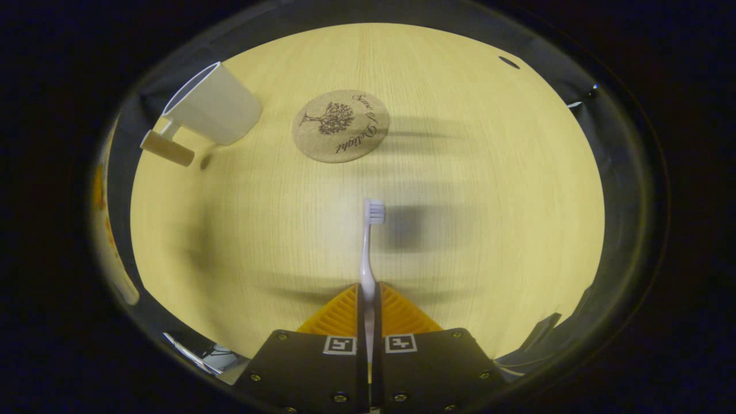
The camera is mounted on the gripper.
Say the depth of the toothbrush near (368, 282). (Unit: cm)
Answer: 13.4
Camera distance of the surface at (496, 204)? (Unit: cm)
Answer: 13.3
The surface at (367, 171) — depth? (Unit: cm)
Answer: 14.0
